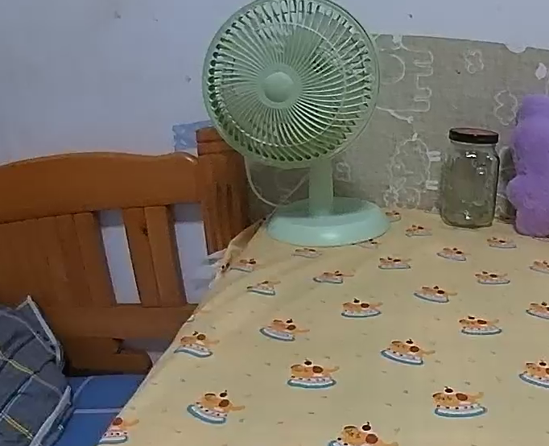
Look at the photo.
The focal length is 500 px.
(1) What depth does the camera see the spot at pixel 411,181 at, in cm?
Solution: 77.4 cm
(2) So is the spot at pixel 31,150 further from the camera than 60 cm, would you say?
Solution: yes
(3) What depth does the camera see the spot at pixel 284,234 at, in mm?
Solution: 679 mm
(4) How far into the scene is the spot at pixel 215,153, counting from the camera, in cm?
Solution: 79.6 cm
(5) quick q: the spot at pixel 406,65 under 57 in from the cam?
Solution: yes
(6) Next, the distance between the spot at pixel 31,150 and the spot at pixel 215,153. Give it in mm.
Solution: 433 mm
